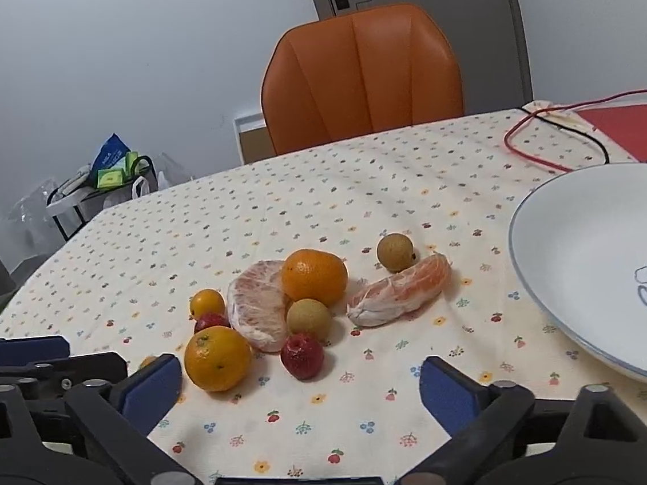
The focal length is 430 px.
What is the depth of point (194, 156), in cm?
206.7
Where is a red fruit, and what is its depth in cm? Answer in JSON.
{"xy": [303, 354], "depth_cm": 23.3}
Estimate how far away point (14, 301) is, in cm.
45.4
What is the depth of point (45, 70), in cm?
184.1
